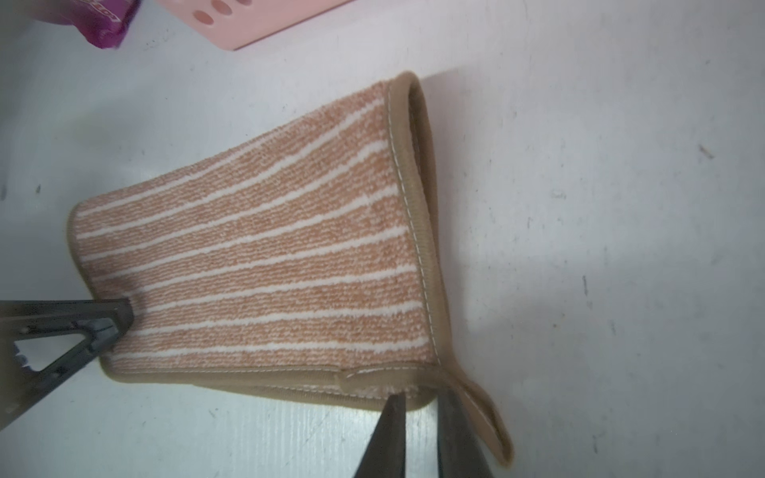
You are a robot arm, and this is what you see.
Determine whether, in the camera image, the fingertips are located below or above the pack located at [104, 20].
below
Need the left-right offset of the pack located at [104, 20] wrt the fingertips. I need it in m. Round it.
left 0.24
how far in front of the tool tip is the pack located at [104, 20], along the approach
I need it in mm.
203
